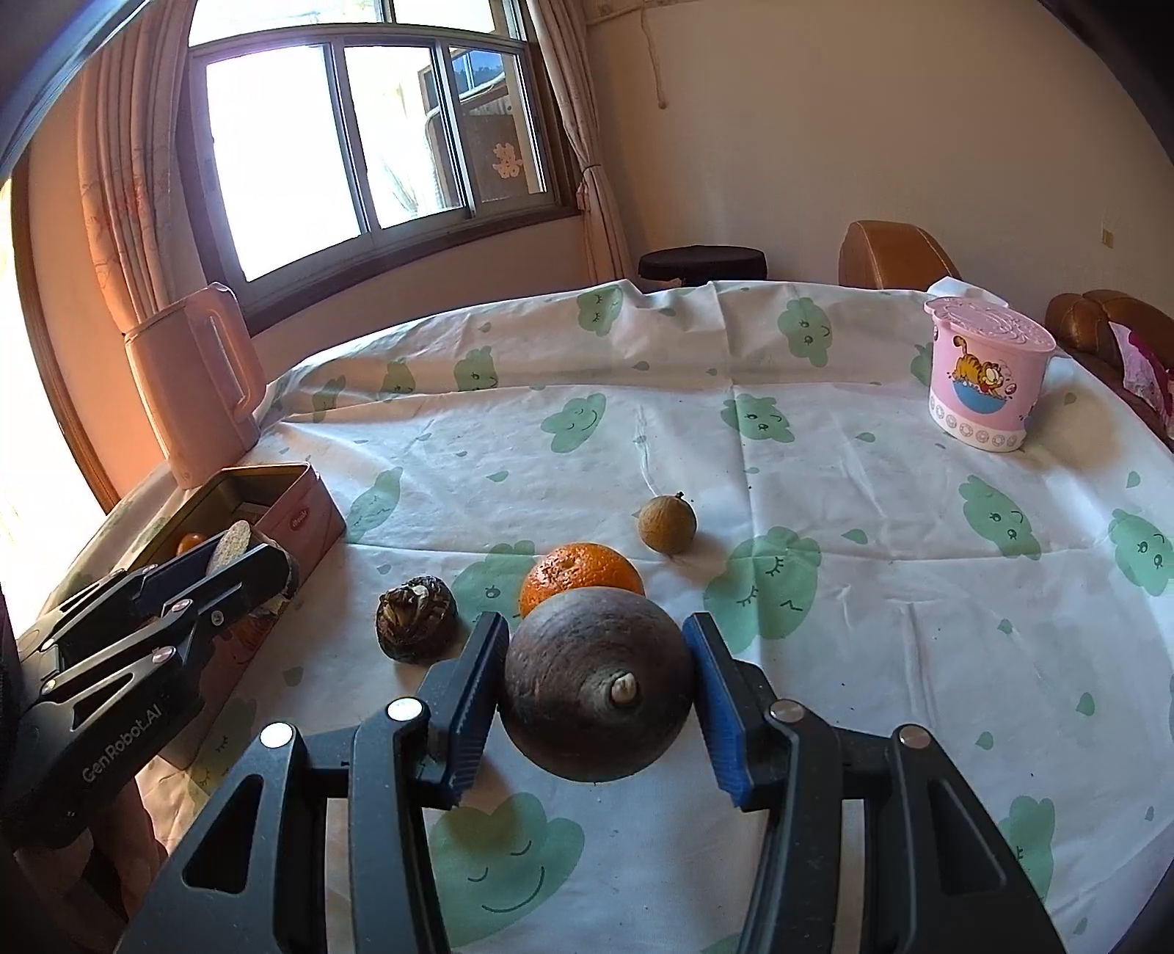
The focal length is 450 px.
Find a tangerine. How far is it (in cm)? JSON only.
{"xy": [572, 564], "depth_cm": 15.9}
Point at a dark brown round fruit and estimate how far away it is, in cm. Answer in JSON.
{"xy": [596, 697], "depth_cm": 8.4}
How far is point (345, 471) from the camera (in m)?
0.31
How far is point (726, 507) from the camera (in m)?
0.21
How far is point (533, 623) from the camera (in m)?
0.10
